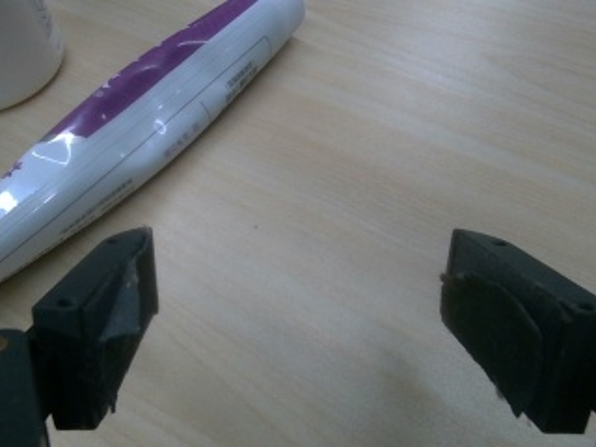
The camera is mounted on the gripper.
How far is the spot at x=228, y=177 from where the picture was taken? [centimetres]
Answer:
Somewhere near 16.1 cm.
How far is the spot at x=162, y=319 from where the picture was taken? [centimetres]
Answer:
Somewhere near 13.1 cm.
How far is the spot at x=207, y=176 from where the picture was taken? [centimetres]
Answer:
Somewhere near 16.1 cm.
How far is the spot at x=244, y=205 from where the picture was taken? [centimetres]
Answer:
Somewhere near 15.4 cm.
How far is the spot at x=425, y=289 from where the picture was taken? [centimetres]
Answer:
Somewhere near 13.8 cm.
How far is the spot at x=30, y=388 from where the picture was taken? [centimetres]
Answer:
Somewhere near 5.1 cm.
